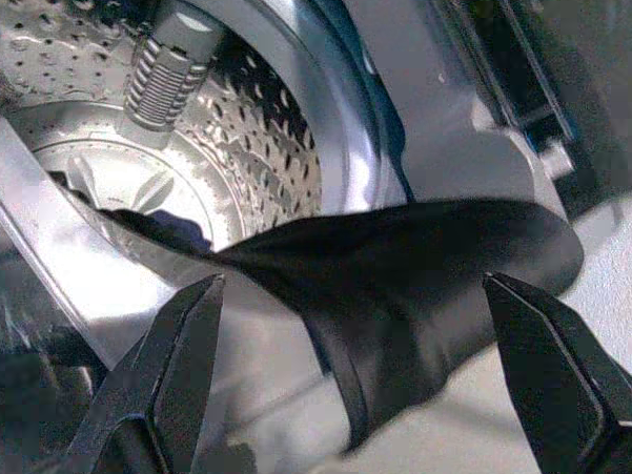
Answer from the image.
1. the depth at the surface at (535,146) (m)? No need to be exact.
0.24
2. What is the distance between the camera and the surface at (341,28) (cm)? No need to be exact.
37
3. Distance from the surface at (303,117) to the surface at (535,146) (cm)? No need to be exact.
25
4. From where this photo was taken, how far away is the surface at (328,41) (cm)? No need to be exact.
38
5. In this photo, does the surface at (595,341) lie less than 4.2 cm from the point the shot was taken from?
No.
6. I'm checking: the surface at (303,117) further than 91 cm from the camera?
No.
